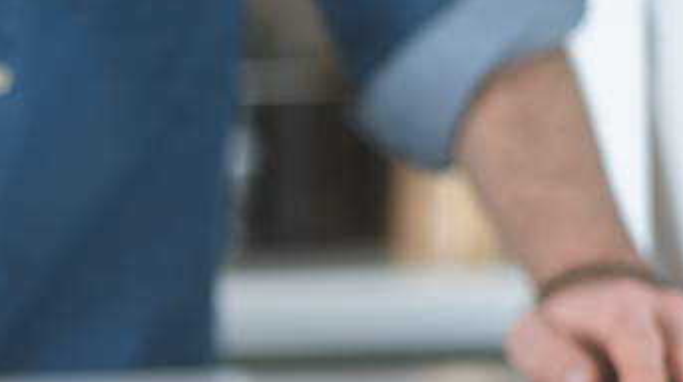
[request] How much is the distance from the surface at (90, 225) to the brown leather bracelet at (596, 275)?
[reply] Roughly 0.34 m
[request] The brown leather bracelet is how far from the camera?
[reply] Roughly 1.19 m
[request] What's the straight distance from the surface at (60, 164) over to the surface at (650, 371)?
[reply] Roughly 0.41 m
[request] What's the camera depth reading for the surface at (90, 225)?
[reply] Roughly 1.39 m
